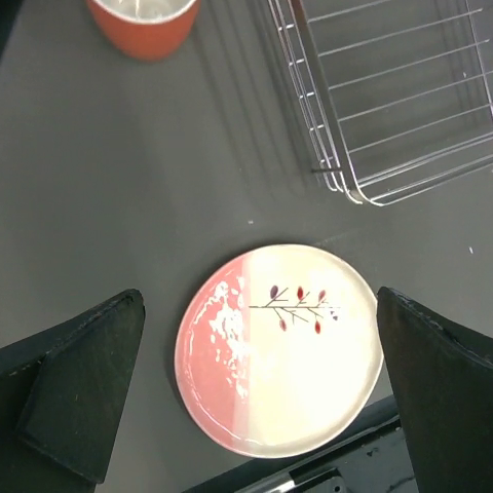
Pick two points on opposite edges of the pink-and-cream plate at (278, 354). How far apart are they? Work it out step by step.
Physical size ≈ 20.8 cm
Edges: (264, 247), (290, 455)
Apparent size = √((290 - 264)² + (455 - 247)²) = 210 px
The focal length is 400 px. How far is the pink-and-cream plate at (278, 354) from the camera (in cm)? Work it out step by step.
Distance from the camera = focal length × physical size / apparent size = 400 × 20.8 / 210 = 39.6 cm
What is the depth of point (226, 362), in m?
0.377
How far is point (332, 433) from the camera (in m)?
0.400
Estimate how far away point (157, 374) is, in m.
0.369
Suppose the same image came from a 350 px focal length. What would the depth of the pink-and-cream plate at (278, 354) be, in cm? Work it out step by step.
Distance from the camera = focal length × physical size / apparent size = 350 × 20.8 / 210 = 34.7 cm
